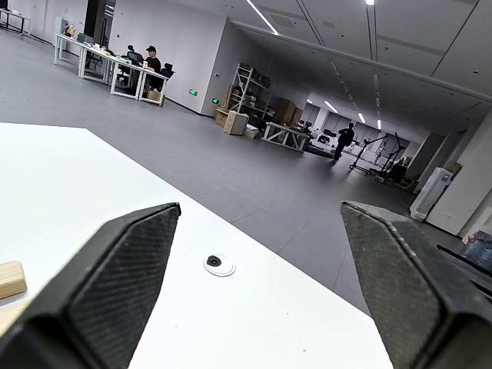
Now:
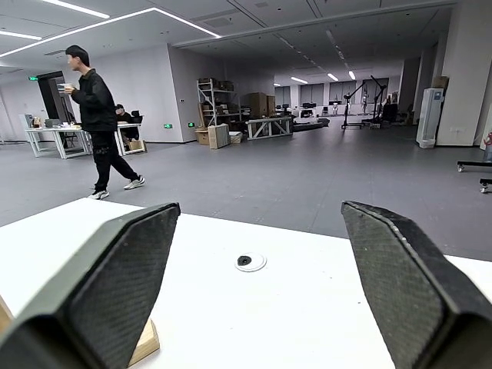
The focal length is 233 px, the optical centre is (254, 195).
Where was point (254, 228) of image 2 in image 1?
[235, 232]
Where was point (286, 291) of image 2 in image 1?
[241, 306]
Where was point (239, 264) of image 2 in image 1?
[208, 263]
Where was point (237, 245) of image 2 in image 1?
[212, 244]
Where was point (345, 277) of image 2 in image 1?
[298, 315]
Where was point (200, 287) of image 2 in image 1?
hidden
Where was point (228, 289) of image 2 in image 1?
[189, 282]
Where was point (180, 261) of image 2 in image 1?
hidden
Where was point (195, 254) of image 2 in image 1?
hidden
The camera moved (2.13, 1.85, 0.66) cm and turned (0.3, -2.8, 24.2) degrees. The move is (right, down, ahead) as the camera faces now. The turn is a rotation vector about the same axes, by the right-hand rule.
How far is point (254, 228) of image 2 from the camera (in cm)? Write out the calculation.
In image 1: (235, 232)
Lens distortion: small
With the camera's turn undone = (235, 232) rotated by (-0.3, 2.8, -24.2) degrees = (263, 235)
Parallax in x = 263 − 254 = 9 px, too small to triangulate
Estimated depth ≈ 54.5 cm
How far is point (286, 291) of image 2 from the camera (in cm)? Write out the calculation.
In image 1: (241, 306)
Lens distortion: small
With the camera's turn undone = (241, 306) rotated by (-0.3, 2.8, -24.2) degrees = (299, 301)
Parallax in x = 299 − 286 = 13 px
Pixels from centre = 299 − 254 = 45 px
Depth = (focal length × move right − pixels from centre × move ahead) / parallax = (233 × 2.13 − 45 × 0.66) / 13 = (496.29 − 29.7) / 13 = 466.59 / 13 = 35.9 cm
